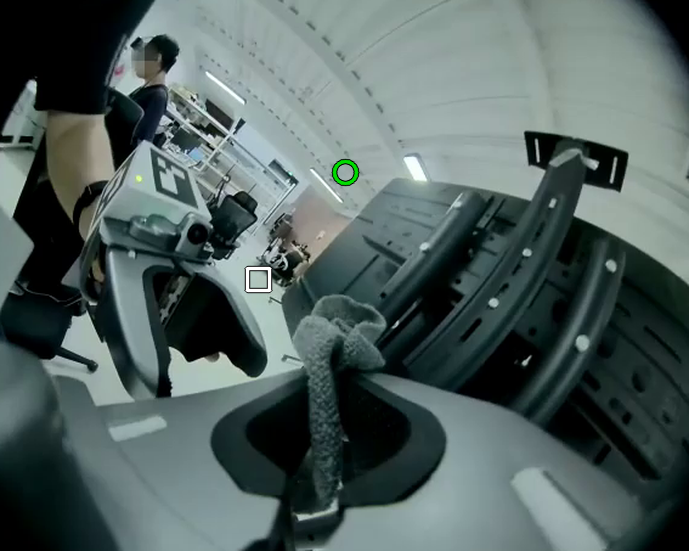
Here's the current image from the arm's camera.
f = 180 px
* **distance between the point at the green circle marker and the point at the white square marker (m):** 2.9
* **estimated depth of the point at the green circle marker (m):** 3.7
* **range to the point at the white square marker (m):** 3.3
